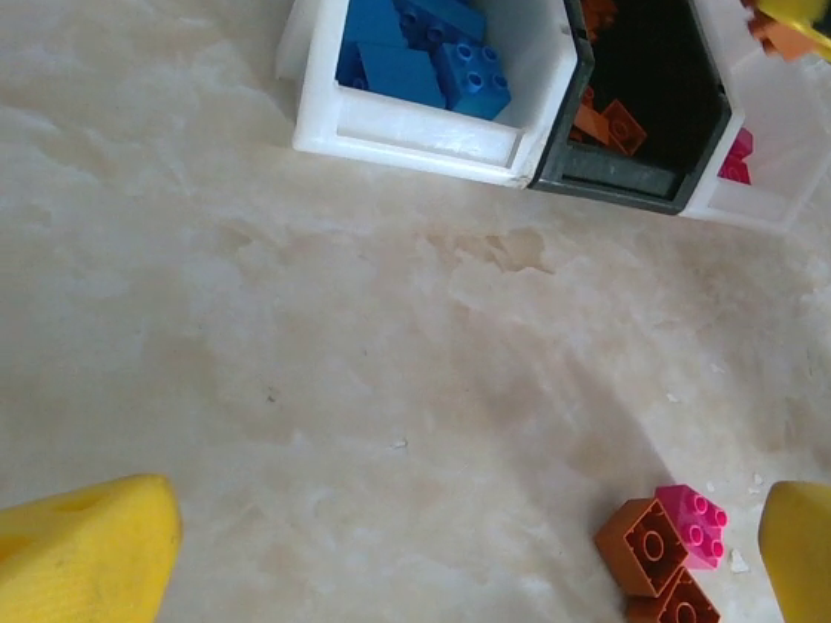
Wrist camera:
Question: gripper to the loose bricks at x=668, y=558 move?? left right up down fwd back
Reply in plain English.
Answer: It needs 95 mm to the right, 162 mm down and 125 mm forward.

